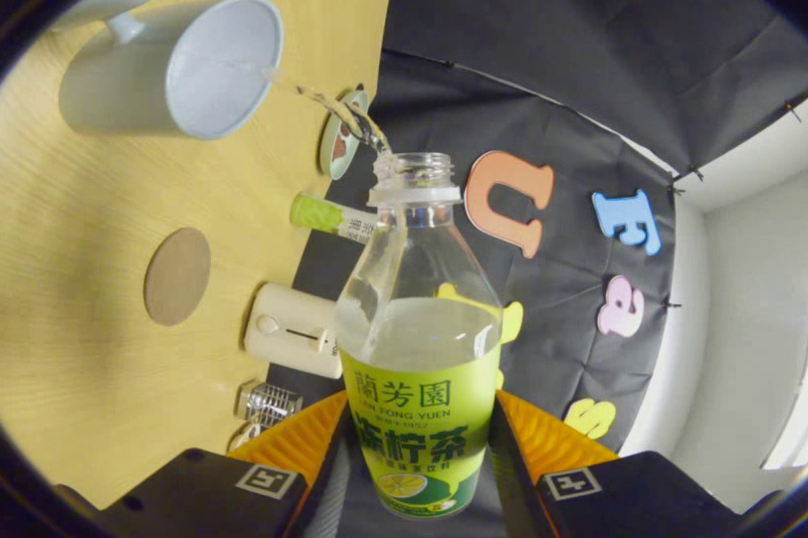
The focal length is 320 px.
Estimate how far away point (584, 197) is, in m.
0.950
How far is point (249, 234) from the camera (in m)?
0.380
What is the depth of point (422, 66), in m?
0.805
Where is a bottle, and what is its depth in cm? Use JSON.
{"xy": [415, 310], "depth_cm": 10.1}
